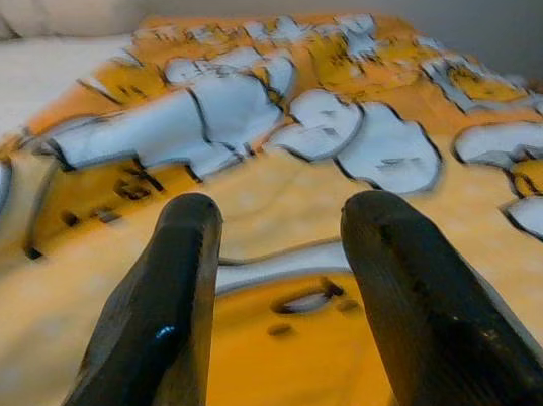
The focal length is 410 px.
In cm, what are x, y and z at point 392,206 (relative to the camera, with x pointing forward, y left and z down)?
(8.9, -2.6, 0.1)

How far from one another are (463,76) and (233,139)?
15.22 inches

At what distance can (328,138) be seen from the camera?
1.230 feet

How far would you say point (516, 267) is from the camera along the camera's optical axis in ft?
0.836

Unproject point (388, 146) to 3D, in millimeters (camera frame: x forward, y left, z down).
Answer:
(382, -107, -51)

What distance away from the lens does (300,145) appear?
1.173ft

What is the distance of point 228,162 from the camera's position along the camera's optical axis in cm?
39.8

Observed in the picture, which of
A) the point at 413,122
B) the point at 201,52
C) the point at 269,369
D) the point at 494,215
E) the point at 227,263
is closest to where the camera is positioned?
the point at 269,369

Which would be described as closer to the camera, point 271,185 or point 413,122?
point 271,185

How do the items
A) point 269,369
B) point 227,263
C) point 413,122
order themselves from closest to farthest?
point 269,369, point 227,263, point 413,122

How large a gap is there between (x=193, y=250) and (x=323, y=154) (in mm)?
290

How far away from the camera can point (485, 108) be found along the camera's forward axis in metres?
0.495

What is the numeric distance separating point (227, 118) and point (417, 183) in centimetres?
20.9

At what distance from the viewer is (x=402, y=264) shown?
7.4 cm

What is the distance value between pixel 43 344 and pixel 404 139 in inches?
13.33

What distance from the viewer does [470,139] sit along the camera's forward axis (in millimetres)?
408

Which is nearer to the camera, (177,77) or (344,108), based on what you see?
(344,108)

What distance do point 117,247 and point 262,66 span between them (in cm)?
35.3

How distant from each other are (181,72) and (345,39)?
0.315 meters

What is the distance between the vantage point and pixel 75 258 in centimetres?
23.8

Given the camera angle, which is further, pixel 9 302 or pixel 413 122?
pixel 413 122

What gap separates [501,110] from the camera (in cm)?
49.1

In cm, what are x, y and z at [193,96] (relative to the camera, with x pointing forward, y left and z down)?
(41.9, 8.3, -11.0)
